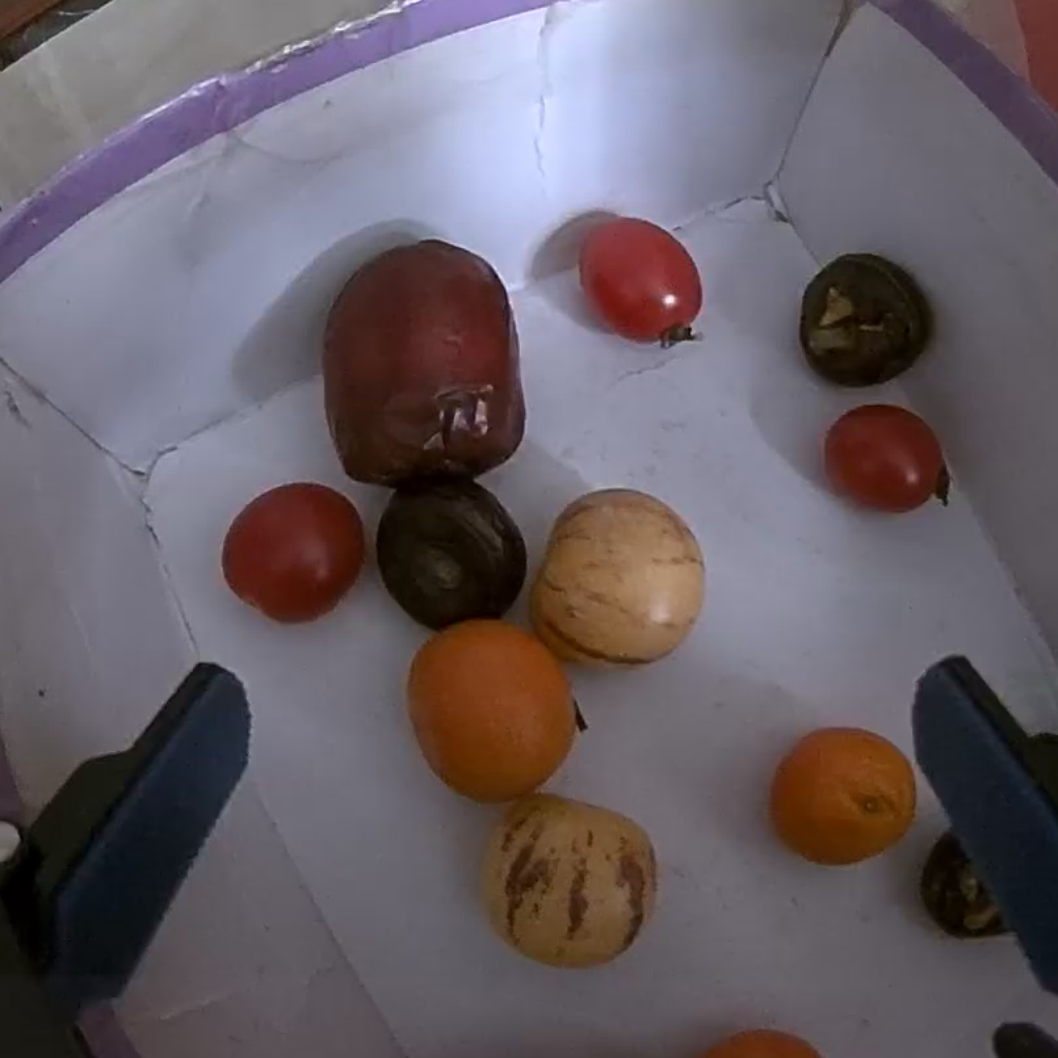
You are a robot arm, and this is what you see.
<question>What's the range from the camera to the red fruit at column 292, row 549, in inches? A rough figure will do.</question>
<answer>It's 7 inches away.</answer>
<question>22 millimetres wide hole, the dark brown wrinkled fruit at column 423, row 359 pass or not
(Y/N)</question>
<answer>N</answer>
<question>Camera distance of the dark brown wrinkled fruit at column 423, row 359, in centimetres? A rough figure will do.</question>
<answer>Roughly 18 centimetres.</answer>
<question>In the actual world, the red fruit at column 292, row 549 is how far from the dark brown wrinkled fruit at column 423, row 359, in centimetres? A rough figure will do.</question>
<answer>6 centimetres</answer>
